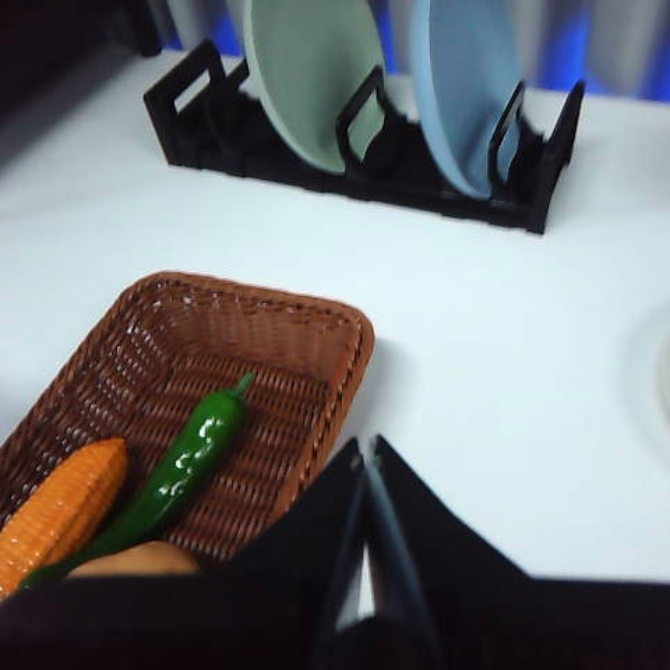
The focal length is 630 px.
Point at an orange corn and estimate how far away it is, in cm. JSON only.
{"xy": [59, 517], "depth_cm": 35.7}
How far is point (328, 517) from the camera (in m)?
0.094
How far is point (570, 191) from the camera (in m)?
0.597
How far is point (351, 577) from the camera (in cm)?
10.1
